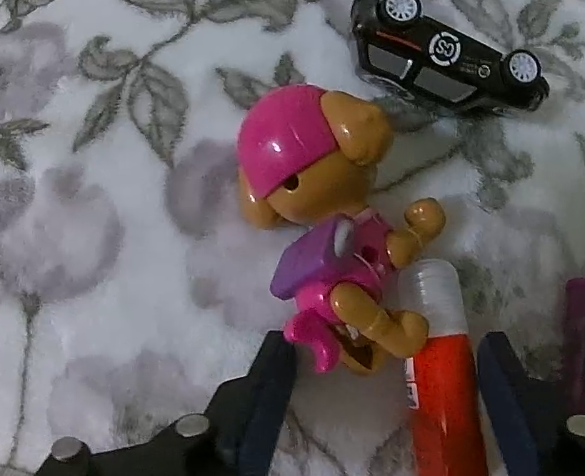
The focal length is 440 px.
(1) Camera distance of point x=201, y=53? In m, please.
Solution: The range from the camera to point x=201, y=53 is 0.149 m.
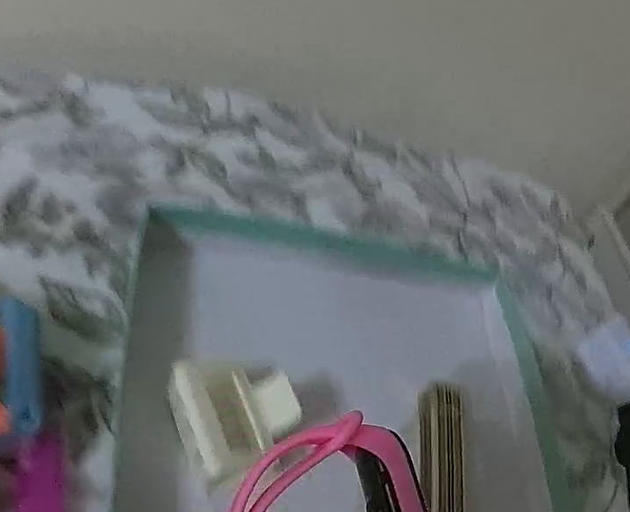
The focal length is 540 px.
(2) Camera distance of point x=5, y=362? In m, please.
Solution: The range from the camera to point x=5, y=362 is 0.193 m.
